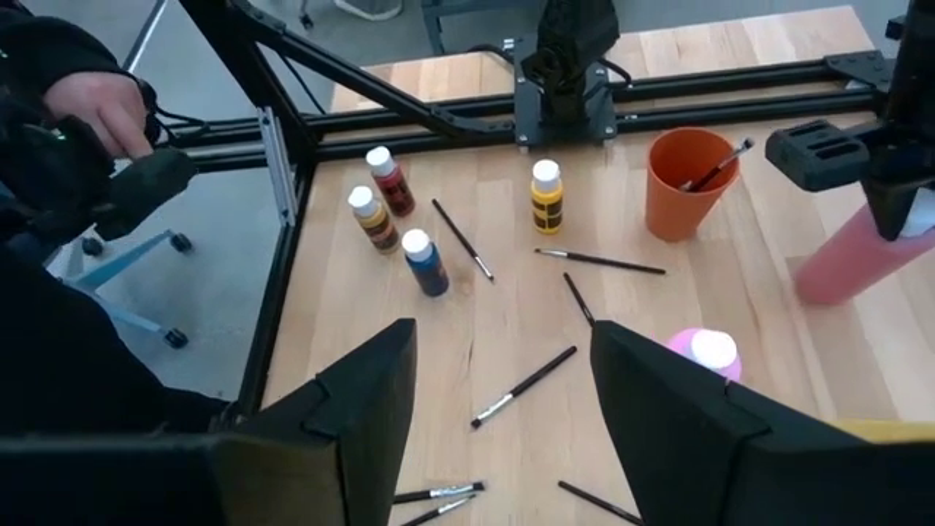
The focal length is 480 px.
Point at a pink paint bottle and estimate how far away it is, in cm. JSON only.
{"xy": [858, 257], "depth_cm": 36.8}
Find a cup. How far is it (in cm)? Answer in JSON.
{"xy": [690, 151], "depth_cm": 47.7}
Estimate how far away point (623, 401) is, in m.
0.090
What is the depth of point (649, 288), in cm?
50.5
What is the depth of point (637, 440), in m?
0.084
